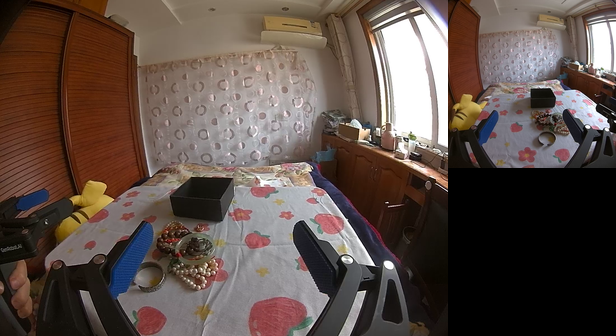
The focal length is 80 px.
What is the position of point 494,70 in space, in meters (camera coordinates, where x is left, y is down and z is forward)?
(1.047, -0.387, 2.050)

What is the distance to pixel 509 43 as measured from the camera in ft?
6.25

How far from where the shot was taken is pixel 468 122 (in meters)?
0.40

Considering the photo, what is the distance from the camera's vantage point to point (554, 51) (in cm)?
217.3

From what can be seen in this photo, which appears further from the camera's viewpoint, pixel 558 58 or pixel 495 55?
pixel 558 58

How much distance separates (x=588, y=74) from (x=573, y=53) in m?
0.96

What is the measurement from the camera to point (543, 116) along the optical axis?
0.33 m

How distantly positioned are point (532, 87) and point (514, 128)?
110.7 cm

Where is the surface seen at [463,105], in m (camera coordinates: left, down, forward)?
(0.554, 0.167, 0.443)

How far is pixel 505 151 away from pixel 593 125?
14.24 inches

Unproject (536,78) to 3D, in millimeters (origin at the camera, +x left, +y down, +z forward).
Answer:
(-132, -152, 2361)

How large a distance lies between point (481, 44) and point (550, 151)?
2528mm

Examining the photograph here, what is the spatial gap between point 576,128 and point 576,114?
12.93 inches

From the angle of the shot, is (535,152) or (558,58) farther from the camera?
(558,58)

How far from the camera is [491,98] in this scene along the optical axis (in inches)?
19.43

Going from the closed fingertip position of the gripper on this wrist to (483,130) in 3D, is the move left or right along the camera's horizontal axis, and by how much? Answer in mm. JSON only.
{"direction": "left", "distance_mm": 48}

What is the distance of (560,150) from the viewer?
0.17 m

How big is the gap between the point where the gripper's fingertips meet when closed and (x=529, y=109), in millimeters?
271

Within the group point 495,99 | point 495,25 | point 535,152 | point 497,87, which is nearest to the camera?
point 535,152

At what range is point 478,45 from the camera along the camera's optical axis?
1013 millimetres

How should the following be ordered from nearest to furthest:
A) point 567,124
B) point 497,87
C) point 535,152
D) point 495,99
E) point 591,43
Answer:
1. point 567,124
2. point 535,152
3. point 495,99
4. point 497,87
5. point 591,43

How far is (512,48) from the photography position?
6.420 ft

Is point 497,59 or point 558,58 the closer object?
point 497,59

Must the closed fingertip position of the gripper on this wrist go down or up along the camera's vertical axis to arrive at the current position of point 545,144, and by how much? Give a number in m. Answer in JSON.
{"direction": "down", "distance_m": 0.152}

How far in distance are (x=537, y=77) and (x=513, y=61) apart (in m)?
0.83

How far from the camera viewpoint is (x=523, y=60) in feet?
6.98

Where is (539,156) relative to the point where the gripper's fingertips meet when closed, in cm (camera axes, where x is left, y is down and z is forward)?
(-2.4, 16.8, 3.0)
